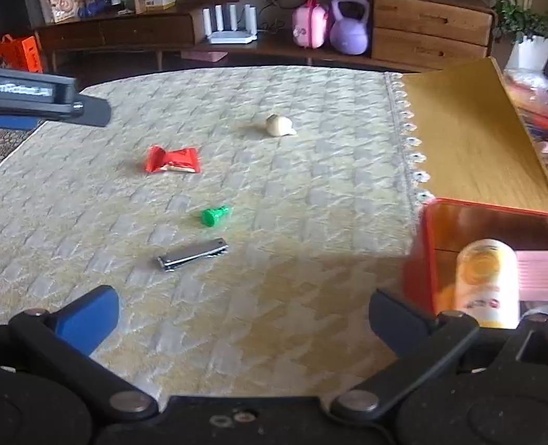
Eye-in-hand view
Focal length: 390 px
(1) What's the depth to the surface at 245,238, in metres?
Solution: 0.331 metres.
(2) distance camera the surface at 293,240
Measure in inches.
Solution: 12.9 inches.
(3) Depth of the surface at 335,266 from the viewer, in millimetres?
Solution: 306 millimetres.
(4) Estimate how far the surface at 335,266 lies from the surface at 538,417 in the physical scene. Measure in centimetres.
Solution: 25.8 centimetres.
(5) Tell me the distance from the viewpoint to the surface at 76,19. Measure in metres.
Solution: 1.801 metres.
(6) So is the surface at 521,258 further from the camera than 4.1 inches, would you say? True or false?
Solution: True.
